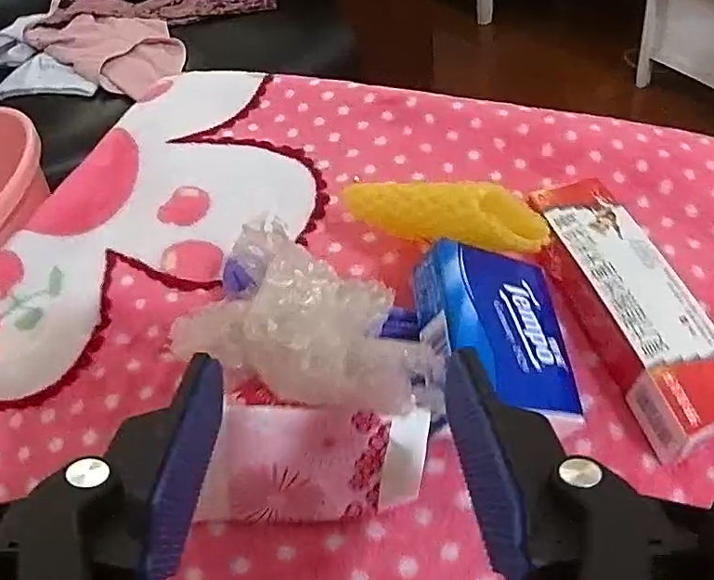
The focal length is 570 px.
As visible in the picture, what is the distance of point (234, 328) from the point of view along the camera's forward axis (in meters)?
0.18

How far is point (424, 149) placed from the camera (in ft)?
1.06

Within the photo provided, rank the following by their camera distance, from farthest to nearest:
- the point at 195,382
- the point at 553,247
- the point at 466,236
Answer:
1. the point at 553,247
2. the point at 466,236
3. the point at 195,382

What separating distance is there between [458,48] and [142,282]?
137.9 centimetres

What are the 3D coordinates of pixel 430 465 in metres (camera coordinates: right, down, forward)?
(0.028, 0.067, 0.210)

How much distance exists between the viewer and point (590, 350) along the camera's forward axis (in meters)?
0.23

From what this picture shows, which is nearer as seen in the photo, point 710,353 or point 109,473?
point 109,473

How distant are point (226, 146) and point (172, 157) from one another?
0.04 m

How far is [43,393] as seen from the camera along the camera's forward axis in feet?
0.79

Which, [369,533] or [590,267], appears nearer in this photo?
[369,533]

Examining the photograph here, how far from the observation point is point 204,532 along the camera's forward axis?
0.20 m

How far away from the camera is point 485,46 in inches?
56.23

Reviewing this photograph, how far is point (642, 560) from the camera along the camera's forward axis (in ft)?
0.21

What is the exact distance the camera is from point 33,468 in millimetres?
214

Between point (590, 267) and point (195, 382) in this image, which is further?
point (590, 267)

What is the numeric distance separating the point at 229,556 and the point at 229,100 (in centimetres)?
29.0

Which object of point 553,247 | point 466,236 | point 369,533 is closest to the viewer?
point 369,533

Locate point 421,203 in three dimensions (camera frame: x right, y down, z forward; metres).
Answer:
(0.025, -0.033, 0.221)

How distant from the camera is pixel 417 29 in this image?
884 millimetres

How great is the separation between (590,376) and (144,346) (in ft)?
0.65

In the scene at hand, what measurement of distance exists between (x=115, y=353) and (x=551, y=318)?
0.20m

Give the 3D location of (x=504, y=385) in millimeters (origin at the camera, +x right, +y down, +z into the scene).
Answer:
(49, 33, 186)

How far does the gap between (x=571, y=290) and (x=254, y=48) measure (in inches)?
26.21
